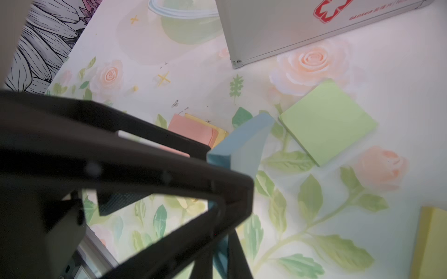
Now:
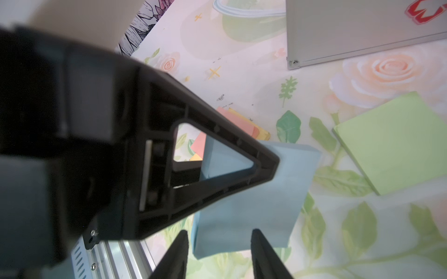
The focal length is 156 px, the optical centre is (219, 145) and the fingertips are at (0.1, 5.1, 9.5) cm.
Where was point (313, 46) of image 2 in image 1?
[250, 45]
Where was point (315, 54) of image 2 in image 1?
[253, 52]
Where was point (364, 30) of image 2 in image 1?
[287, 30]
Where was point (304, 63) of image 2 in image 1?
[246, 61]
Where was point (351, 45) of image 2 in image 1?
[281, 43]
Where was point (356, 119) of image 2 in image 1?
[294, 106]
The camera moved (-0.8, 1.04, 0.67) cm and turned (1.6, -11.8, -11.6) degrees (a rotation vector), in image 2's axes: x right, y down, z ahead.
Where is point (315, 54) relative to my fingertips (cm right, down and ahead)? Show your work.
Same point in image 1: (253, 52)
Lens distortion: small
With the camera's turn undone = (253, 52) rotated by (-1.6, 11.8, 11.6) degrees = (307, 63)
Disparity in y = 63 − 54 = 9 px, too small to triangulate
Estimated depth ≈ 21.2 cm
Right of the camera ≈ 13.1 cm
Down from the camera ≈ -11.6 cm
Offset = (right, down, depth) − fingertips = (13.1, -11.6, 21.2) − (0.1, 5.1, 9.5) = (13.0, -16.7, 11.7) cm
If I closed now, would that point be between the fingertips? no
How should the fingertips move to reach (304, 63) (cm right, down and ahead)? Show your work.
Same point in image 1: (246, 61)
Lens distortion: small
With the camera's turn undone = (246, 61) rotated by (-1.6, 11.8, 11.6) degrees = (297, 72)
Disparity in y = 72 − 63 = 9 px, too small to triangulate
Estimated depth ≈ 22.5 cm
Right of the camera ≈ 12.2 cm
Down from the camera ≈ -11.1 cm
Offset = (right, down, depth) − fingertips = (12.2, -11.1, 22.5) − (0.1, 5.1, 9.5) = (12.1, -16.2, 13.0) cm
If I closed now, would that point be between the fingertips? no
